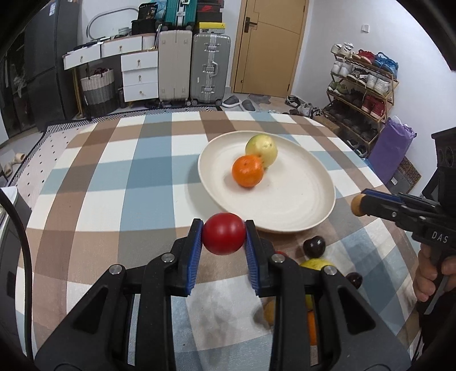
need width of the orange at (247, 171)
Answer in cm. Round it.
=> 4 cm.
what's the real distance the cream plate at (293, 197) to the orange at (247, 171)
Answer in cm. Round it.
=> 9 cm.
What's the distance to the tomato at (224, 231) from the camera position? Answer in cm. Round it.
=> 9 cm.
